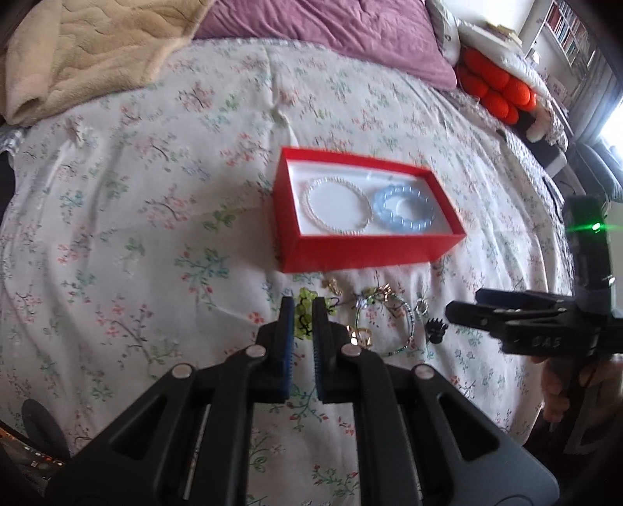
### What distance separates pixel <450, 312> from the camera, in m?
I'd estimate 0.155 metres.

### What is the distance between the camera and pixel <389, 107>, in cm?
I'd say 36.4 centimetres.

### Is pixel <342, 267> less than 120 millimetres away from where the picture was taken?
No

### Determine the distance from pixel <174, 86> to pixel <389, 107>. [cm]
Estimated: 36.4 centimetres.

